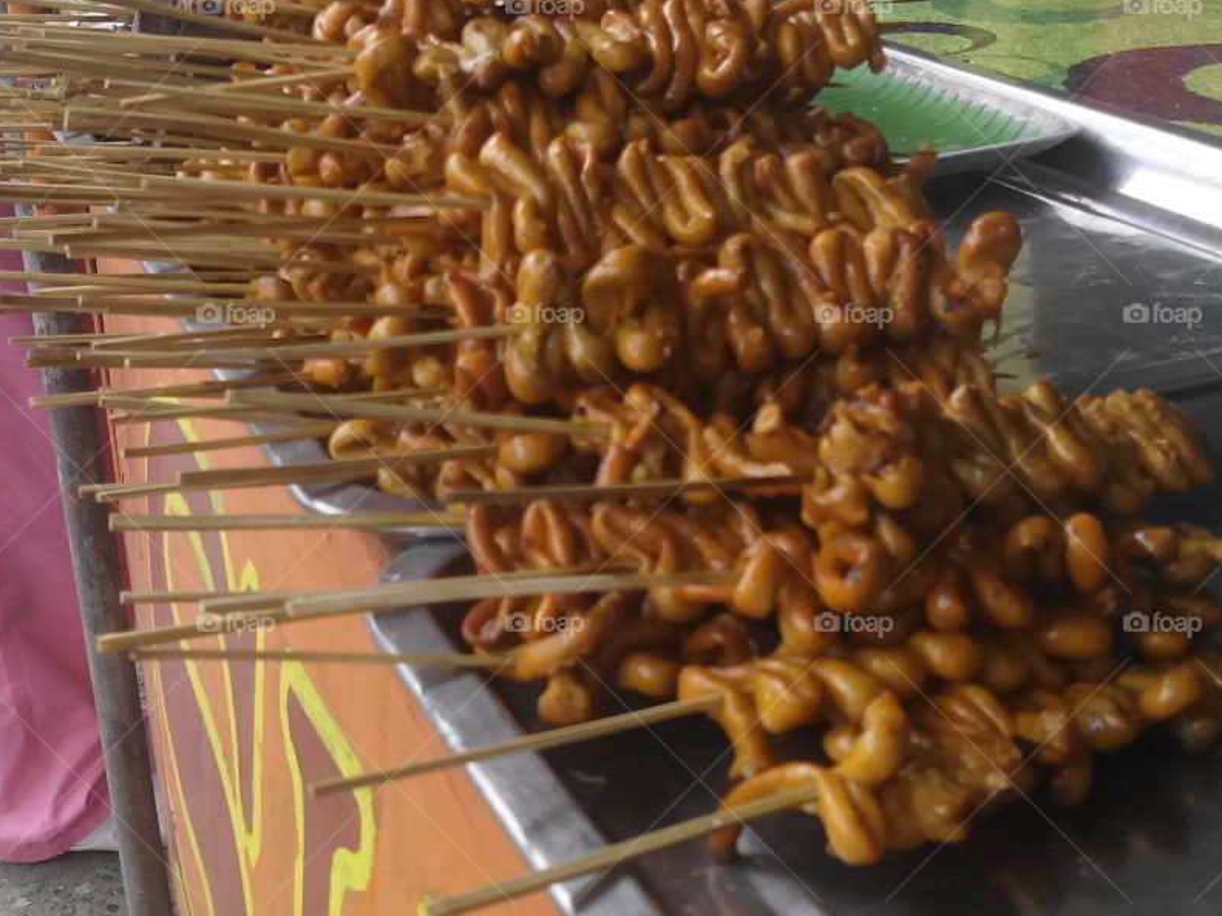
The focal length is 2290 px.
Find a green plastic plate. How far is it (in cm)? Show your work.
Location: (943, 118)
Edge pixels: (824, 90), (1063, 139)
Span in pixels = √((1063 - 824)² + (139 - 90)²) = 244 px
Actual span ≈ 12.3 cm
Depth = focal length × actual span / span in pixels = 2290 × 12.3 / 244 = 115.4 cm
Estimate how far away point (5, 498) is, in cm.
156.8
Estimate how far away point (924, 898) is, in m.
0.730
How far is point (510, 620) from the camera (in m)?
0.794
